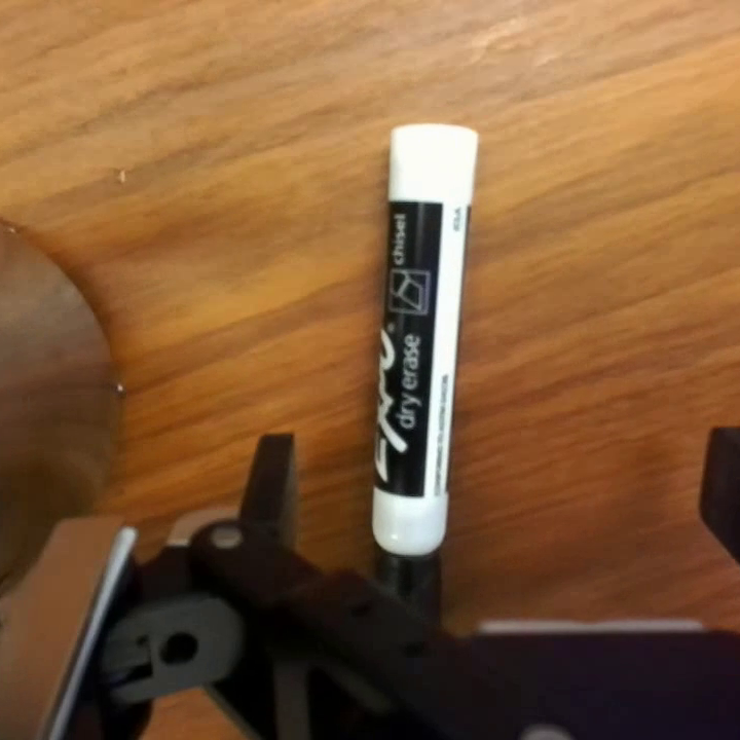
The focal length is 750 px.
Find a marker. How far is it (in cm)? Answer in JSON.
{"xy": [424, 329], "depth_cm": 16.3}
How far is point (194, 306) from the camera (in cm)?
17.8
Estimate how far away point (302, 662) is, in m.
0.091
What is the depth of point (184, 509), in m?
0.186
